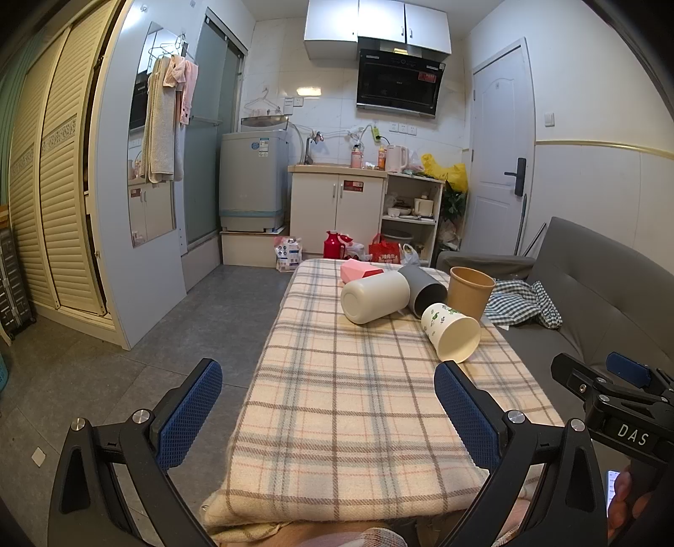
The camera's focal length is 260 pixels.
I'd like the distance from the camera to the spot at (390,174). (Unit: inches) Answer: 71.2 in
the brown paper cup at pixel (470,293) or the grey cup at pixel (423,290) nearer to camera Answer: The brown paper cup
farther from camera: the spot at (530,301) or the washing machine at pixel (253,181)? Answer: The washing machine at pixel (253,181)
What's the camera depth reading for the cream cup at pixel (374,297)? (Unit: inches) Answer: 15.4 in
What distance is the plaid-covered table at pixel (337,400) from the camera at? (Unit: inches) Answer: 10.5 in
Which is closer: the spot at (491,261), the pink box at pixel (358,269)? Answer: The pink box at pixel (358,269)
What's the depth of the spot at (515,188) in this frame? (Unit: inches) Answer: 49.2 in
